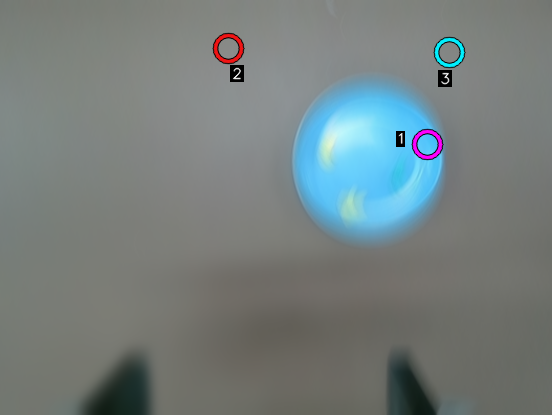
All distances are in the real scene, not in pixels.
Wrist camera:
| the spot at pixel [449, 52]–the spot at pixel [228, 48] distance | 29.8 centimetres |
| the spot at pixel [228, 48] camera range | 55.4 centimetres |
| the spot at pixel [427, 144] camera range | 53.3 centimetres |
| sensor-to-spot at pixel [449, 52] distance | 53.4 centimetres |
